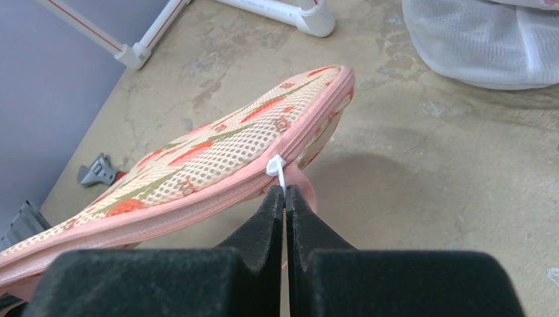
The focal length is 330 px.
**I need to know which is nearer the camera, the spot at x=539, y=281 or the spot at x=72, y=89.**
the spot at x=539, y=281

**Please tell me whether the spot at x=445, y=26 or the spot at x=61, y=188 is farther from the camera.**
the spot at x=61, y=188

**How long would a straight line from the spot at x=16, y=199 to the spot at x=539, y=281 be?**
approx. 0.812 m

